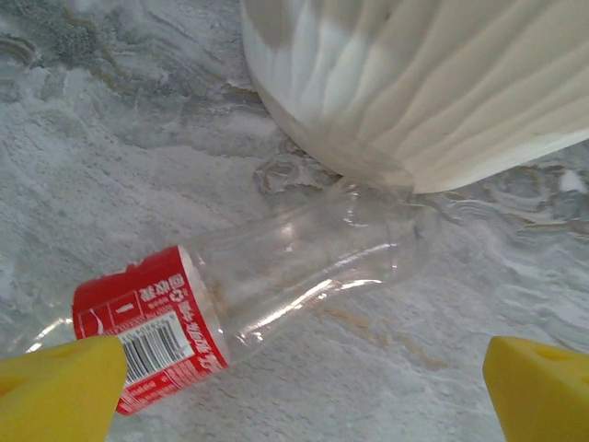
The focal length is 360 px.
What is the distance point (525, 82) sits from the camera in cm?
10.4

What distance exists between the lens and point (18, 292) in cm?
18.8

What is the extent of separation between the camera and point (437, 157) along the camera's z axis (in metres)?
0.168

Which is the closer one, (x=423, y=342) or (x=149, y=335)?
(x=149, y=335)

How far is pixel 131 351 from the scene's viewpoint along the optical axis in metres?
0.134

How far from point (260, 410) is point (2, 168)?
19.6 cm

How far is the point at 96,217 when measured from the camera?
7.94 inches

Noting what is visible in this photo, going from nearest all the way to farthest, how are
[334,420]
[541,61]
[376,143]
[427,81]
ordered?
[541,61] → [427,81] → [376,143] → [334,420]

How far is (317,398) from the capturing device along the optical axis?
7.86 inches

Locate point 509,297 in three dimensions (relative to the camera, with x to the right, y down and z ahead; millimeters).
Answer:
(135, 49, 230)

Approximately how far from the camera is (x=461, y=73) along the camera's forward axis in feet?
0.362

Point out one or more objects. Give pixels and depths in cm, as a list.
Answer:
- red label (164, 318): 13.8 cm

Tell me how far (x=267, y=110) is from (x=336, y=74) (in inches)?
3.64

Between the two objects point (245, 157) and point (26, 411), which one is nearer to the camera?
point (26, 411)

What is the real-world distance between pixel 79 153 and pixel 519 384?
231mm

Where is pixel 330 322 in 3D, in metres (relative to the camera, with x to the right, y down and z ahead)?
(0.018, 0.059, 0.209)

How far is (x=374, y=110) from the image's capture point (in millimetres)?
151

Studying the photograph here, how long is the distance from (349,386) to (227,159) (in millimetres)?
150
